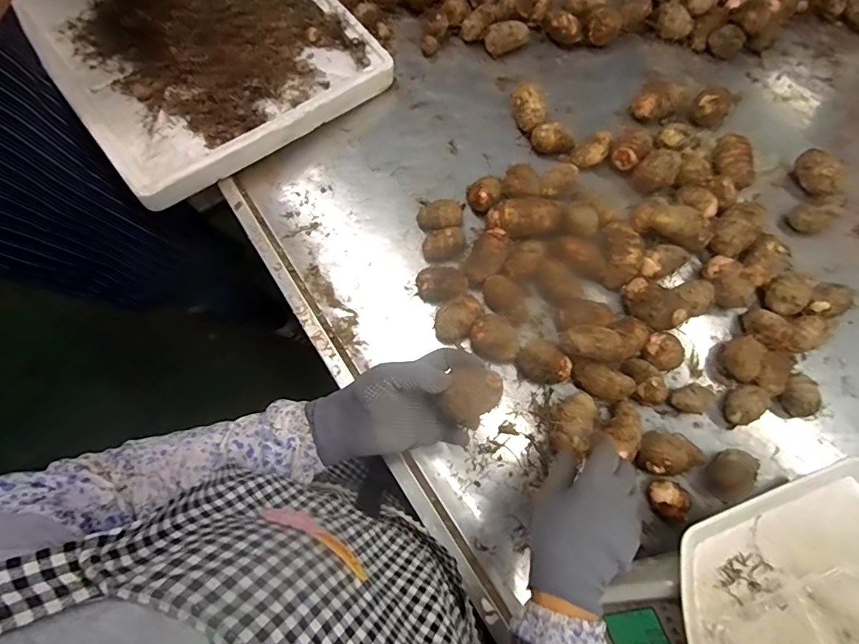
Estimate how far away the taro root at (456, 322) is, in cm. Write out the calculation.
Edges: (472, 295), (440, 341)
Physical size ≈ 6.9 cm
Size in pixels = √((472 - 440)² + (341 - 295)²) = 56 px
Focal length ≈ 470 px
Distance from the camera = focal length · physical size / size in pixels = 470 · 6.9 / 56 = 57.9 cm
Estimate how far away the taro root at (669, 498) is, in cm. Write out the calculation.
Edges: (647, 500), (691, 500)
Physical size ≈ 4.8 cm
Size in pixels = 691 - 647 = 44 px
Distance from the camera = focal length · physical size / size in pixels = 470 · 4.8 / 44 = 51.3 cm
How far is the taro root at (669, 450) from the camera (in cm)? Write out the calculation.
Edges: (638, 449), (703, 458)
Physical size ≈ 7.3 cm
Size in pixels = √((703 - 638)² + (458 - 449)²) = 66 px
Distance from the camera = focal length · physical size / size in pixels = 470 · 7.3 / 66 = 52.0 cm
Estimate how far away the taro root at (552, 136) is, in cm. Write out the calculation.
Edges: (529, 138), (573, 138)
Physical size ≈ 6.1 cm
Size in pixels = 573 - 529 = 44 px
Distance from the camera = focal length · physical size / size in pixels = 470 · 6.1 / 44 = 65.2 cm
